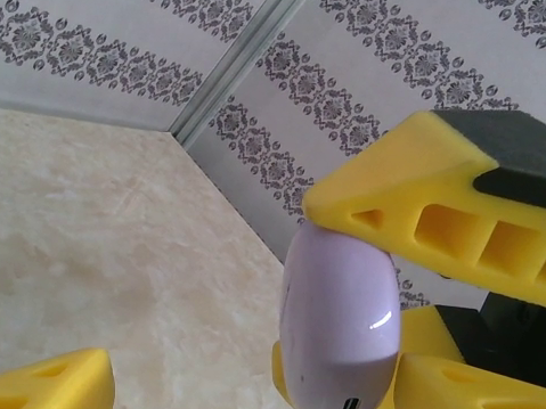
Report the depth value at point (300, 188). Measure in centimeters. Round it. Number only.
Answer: 73
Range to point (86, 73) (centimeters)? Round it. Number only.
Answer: 56
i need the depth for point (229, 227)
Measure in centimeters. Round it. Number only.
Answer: 64
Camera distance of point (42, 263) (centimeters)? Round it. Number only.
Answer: 35
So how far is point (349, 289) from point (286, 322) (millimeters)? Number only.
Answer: 20
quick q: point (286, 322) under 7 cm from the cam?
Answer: No.
